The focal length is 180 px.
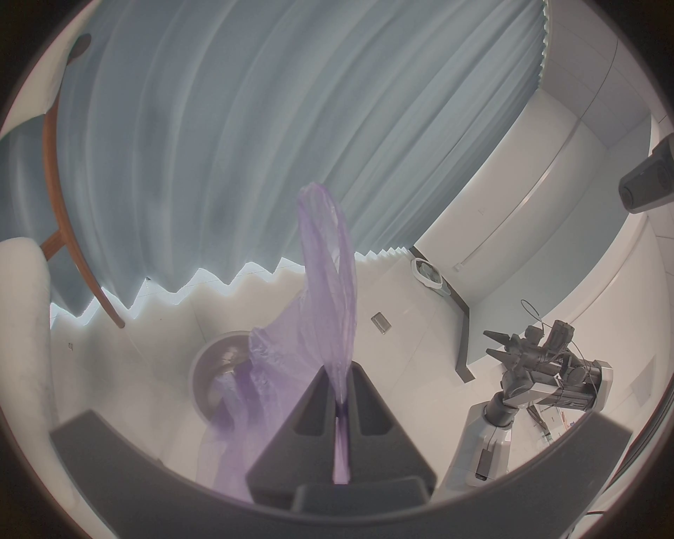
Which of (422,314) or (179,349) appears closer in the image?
(179,349)

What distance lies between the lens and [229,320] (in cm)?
58.9

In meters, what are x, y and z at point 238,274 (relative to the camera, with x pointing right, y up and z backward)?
(-0.429, -0.017, -0.739)

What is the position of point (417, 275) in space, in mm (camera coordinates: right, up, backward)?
(808, -53, -1724)

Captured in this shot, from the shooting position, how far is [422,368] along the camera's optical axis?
92.6 cm

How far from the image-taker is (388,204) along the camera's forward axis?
1.00m

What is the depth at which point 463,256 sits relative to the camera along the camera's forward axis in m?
1.81

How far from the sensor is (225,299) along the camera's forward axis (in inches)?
24.98

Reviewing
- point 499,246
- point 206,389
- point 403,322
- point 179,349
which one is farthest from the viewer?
point 499,246

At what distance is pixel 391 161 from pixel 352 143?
23.7 centimetres

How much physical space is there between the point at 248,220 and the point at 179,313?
0.40 meters

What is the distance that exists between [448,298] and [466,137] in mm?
1622

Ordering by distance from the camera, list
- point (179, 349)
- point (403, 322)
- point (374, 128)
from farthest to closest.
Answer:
1. point (403, 322)
2. point (374, 128)
3. point (179, 349)

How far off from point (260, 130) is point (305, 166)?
215 mm

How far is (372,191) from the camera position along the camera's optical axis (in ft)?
2.67

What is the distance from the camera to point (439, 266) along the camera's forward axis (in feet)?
6.56

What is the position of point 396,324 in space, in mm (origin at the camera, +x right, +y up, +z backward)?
(375, -337, -1081)

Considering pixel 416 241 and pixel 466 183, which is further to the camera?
pixel 416 241

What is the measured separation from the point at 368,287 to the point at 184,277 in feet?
3.29

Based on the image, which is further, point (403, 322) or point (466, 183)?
point (466, 183)

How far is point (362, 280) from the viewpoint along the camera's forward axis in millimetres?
1212

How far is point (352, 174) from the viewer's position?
2.184ft

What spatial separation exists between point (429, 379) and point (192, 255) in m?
1.28
